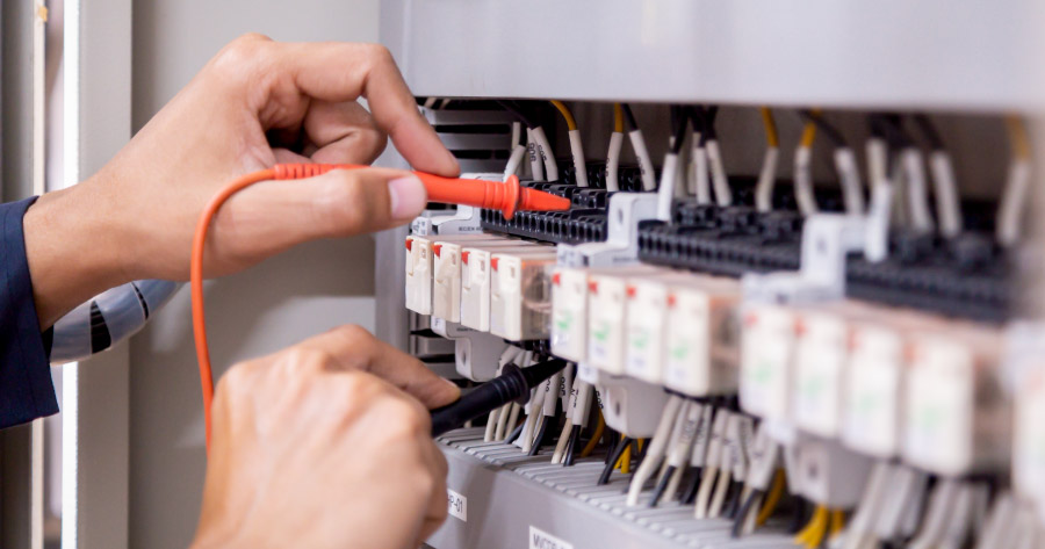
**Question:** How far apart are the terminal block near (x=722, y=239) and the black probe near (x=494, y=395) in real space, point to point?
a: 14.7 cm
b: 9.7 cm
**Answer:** a

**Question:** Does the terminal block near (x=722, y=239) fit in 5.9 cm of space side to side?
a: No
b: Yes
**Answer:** b

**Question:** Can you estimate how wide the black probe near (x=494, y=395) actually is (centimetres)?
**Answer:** 1.3 cm.

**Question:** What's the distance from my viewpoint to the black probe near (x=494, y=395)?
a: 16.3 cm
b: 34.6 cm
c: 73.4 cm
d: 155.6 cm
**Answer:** c

